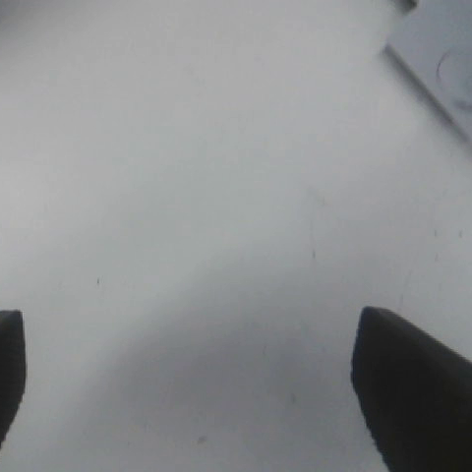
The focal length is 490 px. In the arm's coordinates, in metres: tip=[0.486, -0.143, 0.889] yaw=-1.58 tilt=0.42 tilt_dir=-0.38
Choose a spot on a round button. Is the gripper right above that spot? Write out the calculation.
Round button: pixel (471, 78)
Spot straight below the gripper: (141, 282)
Error right in the picture ≈ 0.169 m
Error up in the picture ≈ 0.108 m
Picture right, in the arm's axes = (cos(yaw), sin(yaw)) = (cos(-1.58), sin(-1.58)) = (-0.009, -1.000)
Picture up, in the arm's axes = (-sin(yaw), cos(yaw)) = (1.000, -0.009)
Move = error right * picture right + error up * picture up = 0.169 * (-0.009, -1.000) + 0.108 * (1.000, -0.009) = (0.106, -0.170) m
Goal = tip + move = (0.486, -0.143) + (0.106, -0.170) = (0.592, -0.313) m
Length of the move = sqrt(0.106^2 + (-0.170)^2) = 0.200 m
Lined up (within 0.02 m)? 0.200 >= 0.02, so no
